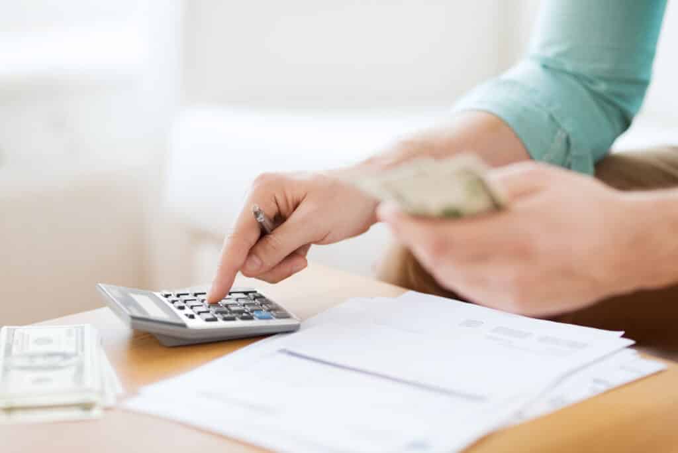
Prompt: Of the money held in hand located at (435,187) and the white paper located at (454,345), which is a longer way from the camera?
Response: the white paper

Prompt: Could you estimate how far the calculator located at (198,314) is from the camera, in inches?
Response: about 40.6 in

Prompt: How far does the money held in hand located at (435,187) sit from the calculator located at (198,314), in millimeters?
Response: about 311 mm

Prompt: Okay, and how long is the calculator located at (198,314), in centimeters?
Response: about 14.1 cm

